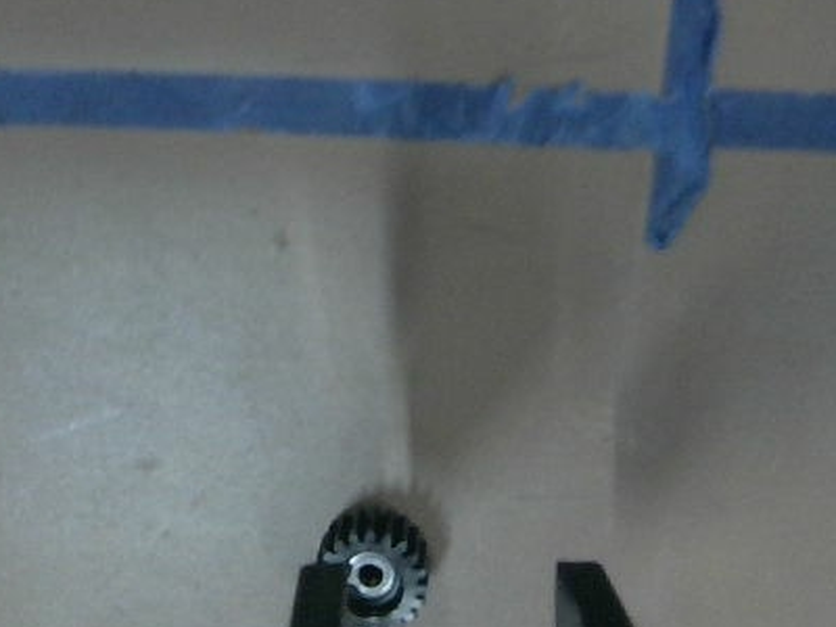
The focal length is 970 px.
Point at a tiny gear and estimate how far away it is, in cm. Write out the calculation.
Pixel: (377, 542)
Edges: (355, 508), (402, 626)
Span in pixels = sqrt((402 - 355)^2 + (626 - 508)^2) = 127 px
Real span: about 2.4 cm
Depth = focal length * real span / span in pixels = 970 * 2.4 / 127 = 18.3 cm
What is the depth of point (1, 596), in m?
0.20
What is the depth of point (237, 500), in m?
0.19
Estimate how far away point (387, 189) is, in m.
0.17
